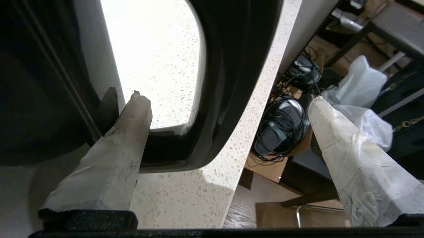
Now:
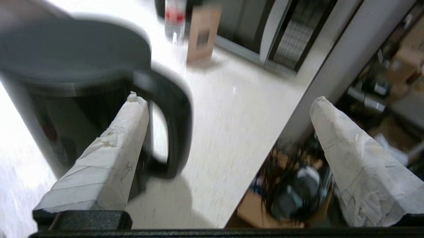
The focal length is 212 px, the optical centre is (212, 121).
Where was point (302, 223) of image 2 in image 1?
[285, 158]
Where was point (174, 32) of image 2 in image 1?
out of view
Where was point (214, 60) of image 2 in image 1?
out of view
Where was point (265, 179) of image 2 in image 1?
hidden
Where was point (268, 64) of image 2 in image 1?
out of view
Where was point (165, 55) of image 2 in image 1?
out of view
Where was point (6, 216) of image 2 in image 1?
out of view
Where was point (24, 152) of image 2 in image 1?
out of view
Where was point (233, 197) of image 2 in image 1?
[230, 171]
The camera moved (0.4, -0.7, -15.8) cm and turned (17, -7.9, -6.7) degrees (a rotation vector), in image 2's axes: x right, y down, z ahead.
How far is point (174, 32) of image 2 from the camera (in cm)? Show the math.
Match in image 1: out of view, so can't triangulate
Depth: about 62.5 cm
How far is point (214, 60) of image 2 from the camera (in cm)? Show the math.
Match in image 1: out of view, so can't triangulate
Depth: about 63.3 cm
